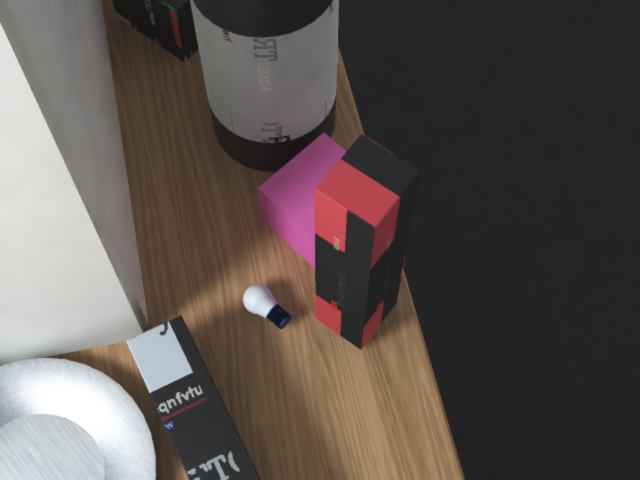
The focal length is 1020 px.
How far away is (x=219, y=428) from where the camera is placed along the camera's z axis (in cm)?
58.5

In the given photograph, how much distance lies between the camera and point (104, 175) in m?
0.566

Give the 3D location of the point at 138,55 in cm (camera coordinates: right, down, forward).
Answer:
(-13.4, -13.6, 75.0)

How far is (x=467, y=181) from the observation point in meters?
1.416

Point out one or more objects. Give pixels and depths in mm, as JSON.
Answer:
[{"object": "bulb", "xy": [265, 305], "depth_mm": 649}]

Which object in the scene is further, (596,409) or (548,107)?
(548,107)

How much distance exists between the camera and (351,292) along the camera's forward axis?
1.903ft

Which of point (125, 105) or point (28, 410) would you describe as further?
point (125, 105)

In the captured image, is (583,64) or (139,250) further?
(583,64)

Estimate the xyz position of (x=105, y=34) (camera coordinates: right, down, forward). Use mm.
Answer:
(-158, -152, 750)

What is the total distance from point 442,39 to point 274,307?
95.7cm

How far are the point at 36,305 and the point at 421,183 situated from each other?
0.898 meters

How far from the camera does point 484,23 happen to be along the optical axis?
1531 millimetres

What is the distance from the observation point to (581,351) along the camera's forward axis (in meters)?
1.311

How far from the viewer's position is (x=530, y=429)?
4.158 ft

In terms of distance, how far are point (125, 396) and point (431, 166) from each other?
87.1cm

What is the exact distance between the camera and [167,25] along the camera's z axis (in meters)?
0.717

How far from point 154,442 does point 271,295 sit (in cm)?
11.7
